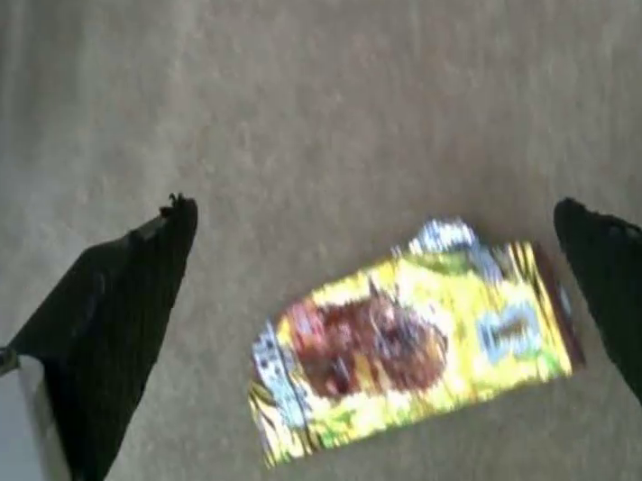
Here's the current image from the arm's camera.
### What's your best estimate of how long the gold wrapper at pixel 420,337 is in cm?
18.9 centimetres.

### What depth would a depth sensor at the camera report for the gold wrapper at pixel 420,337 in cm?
25.4 centimetres.

